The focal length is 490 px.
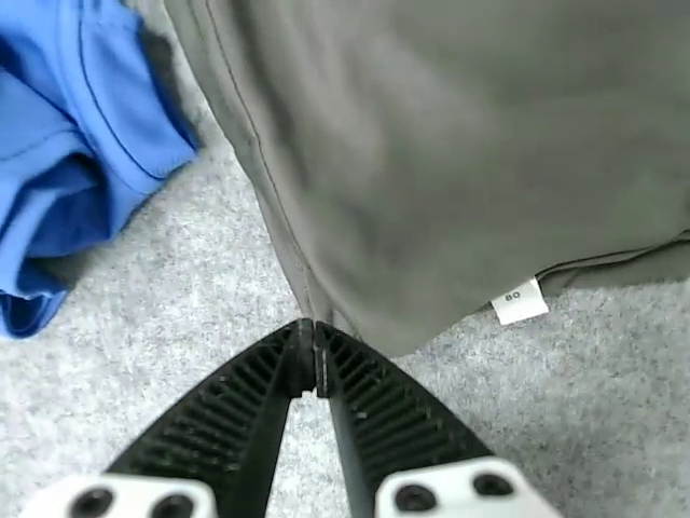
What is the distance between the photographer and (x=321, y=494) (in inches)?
7.17

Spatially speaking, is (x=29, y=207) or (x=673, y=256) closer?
(x=29, y=207)

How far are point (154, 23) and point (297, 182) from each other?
0.073 m

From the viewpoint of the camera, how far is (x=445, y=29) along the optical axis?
15.3 centimetres

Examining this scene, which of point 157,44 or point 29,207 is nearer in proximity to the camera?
point 29,207

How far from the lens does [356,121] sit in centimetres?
15.5

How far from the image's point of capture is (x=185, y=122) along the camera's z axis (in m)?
0.168

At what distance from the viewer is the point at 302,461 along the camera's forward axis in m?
0.182

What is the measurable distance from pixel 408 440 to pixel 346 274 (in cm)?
7.6

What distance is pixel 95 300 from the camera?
0.590ft

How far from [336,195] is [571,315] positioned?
0.305ft

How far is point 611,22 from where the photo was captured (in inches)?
5.93

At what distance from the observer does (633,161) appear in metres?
0.156

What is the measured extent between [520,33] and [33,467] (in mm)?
235

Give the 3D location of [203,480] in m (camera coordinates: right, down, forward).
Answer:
(-0.020, 0.036, 0.078)

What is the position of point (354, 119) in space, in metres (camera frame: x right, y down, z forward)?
(0.007, -0.042, 0.155)

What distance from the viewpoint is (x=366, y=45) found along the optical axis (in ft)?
0.497

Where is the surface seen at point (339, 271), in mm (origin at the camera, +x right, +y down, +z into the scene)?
(2, 6, 157)

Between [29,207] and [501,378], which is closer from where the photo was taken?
[29,207]

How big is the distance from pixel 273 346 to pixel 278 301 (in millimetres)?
59
